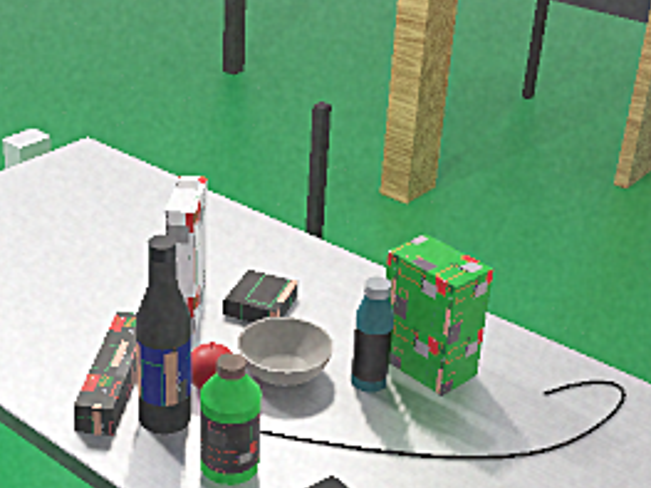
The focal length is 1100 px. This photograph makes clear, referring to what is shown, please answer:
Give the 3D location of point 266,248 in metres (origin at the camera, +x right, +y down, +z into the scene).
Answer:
(-0.087, 0.008, 1.589)

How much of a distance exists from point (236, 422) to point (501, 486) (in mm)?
295

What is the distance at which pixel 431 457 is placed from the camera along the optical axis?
121.2 centimetres

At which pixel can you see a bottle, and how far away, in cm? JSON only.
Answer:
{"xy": [231, 422], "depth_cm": 111.3}

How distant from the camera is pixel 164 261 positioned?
3.691 ft

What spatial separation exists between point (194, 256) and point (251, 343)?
0.127 metres

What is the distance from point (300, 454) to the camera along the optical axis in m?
1.205

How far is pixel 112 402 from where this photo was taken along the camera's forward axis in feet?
3.938

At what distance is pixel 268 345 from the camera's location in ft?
4.453

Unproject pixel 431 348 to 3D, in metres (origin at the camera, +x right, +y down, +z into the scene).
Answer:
(0.124, 0.122, 1.297)

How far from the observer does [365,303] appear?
1.264 metres

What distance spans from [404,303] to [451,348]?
7.6 centimetres

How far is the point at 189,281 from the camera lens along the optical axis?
4.427 feet

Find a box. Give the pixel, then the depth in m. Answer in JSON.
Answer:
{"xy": [436, 313], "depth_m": 1.272}

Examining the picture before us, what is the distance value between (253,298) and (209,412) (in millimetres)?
326

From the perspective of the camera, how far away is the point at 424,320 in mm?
1292
